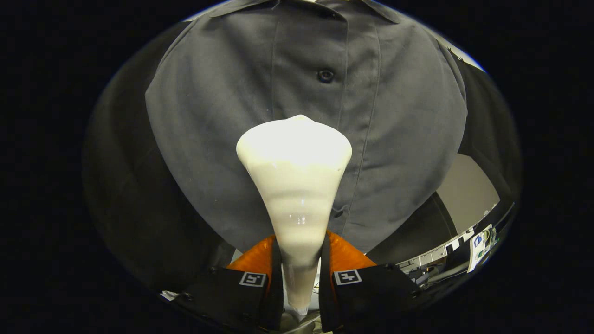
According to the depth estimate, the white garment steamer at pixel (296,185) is 11.2 cm from the camera.
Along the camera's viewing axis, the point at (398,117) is 12.9 cm out.
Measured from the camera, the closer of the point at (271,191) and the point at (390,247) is the point at (271,191).
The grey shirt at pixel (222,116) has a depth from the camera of 12.0 cm.
